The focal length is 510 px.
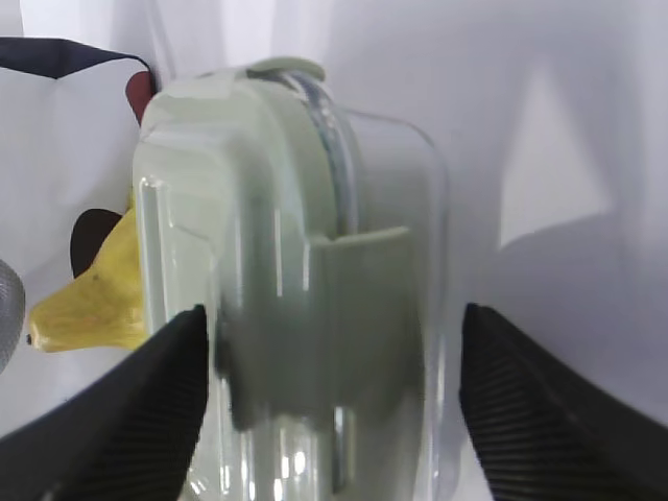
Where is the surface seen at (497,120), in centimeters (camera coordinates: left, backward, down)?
(-3.9, -12.4, -2.7)

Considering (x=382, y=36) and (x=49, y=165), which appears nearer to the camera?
(x=382, y=36)

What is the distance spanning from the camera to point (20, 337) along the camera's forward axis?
0.858 ft

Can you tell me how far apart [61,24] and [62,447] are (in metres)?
0.586

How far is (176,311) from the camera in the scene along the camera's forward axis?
145mm

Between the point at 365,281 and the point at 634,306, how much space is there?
54mm

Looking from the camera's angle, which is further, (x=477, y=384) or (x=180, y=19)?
(x=180, y=19)

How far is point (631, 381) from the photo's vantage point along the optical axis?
4.19 inches

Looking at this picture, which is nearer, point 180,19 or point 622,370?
point 622,370

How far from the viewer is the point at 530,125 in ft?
0.383

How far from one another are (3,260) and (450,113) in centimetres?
22.2

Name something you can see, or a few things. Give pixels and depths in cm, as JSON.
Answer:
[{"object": "box", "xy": [312, 314], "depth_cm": 9.7}, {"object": "pear", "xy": [93, 299], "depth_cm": 21.6}]

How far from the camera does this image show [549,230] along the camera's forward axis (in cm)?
11.7

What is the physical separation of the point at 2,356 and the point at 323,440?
0.205 metres

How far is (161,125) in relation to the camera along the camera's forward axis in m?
0.137

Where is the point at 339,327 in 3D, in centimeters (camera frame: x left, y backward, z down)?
(-0.1, -9.9, 1.8)

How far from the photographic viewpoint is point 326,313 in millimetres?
97

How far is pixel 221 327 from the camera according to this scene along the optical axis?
115mm
